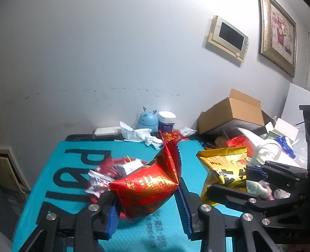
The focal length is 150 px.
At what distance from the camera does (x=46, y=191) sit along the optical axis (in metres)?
0.279

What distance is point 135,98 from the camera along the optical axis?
1.958ft

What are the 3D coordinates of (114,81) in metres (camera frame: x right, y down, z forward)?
(-0.159, -0.182, 0.548)

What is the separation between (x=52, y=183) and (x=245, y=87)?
962 millimetres

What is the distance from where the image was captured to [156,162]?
0.103m

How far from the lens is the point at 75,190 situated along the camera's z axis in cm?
31.4

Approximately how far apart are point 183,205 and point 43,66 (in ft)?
2.208

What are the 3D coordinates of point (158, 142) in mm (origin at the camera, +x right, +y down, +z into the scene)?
(12, 62, 536)

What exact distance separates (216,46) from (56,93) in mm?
736

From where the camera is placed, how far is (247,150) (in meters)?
0.467

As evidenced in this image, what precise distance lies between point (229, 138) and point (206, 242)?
1.744 ft

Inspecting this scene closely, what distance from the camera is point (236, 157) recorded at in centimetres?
14.9

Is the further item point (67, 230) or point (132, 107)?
point (132, 107)

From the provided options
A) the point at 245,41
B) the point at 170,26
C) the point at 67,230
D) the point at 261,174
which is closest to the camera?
the point at 67,230

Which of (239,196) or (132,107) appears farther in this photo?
(132,107)

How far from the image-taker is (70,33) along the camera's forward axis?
0.414m

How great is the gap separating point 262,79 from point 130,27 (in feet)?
2.583

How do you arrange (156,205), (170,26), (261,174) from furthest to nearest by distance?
(170,26) → (261,174) → (156,205)

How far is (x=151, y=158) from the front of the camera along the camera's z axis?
0.481 m

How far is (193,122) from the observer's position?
2.315ft

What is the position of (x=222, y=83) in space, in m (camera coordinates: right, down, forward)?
(0.333, -0.219, 0.647)

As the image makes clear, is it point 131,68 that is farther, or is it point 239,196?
point 131,68

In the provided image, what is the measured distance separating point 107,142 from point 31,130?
43.1cm
